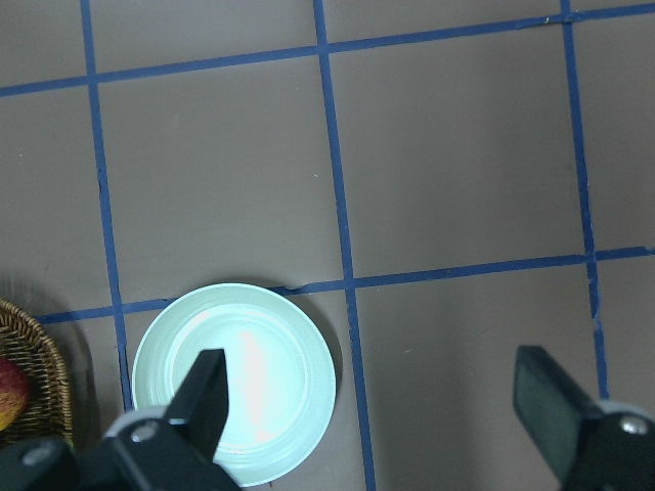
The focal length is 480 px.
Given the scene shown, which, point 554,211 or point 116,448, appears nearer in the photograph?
point 116,448

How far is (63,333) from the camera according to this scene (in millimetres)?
491

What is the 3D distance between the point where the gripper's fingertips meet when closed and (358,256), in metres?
0.322

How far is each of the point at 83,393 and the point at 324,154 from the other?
34.8cm

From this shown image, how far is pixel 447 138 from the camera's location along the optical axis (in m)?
0.476

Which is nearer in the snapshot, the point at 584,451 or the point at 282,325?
the point at 584,451

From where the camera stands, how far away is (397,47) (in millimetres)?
478

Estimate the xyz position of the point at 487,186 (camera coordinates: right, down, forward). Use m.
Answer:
(0.151, -0.057, 0.475)

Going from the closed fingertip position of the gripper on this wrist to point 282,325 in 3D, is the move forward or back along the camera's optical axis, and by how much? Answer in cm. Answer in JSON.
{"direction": "forward", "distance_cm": 31.3}

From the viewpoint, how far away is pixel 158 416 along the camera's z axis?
0.108 meters

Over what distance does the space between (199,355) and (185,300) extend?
349 mm

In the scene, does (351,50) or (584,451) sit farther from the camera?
(351,50)

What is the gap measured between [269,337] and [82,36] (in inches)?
14.29

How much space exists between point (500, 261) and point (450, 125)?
5.68 inches

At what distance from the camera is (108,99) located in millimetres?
489

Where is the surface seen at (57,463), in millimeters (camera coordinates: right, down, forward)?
(-53, 42, 91)

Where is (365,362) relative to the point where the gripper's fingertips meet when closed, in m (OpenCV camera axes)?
(0.019, 0.081, 0.322)

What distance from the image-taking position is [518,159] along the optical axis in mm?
474

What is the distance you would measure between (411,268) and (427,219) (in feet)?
0.169

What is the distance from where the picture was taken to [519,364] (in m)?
0.142

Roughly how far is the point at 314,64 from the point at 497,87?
0.184 meters

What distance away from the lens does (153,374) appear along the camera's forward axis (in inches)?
18.77

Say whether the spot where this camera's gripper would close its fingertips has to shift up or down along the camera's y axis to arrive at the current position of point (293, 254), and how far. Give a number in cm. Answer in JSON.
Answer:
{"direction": "up", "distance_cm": 2.8}

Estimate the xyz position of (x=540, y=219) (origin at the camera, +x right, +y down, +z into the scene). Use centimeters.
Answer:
(20.3, -2.4, 47.4)

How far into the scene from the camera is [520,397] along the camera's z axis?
0.466 ft
